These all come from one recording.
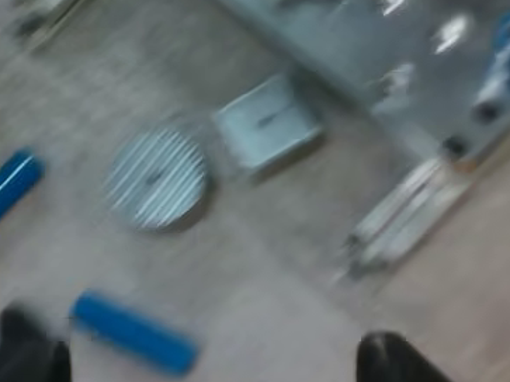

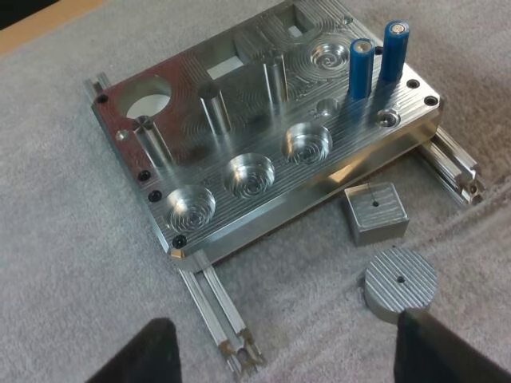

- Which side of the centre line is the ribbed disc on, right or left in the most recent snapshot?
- Right.
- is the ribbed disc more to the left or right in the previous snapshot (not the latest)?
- Left.
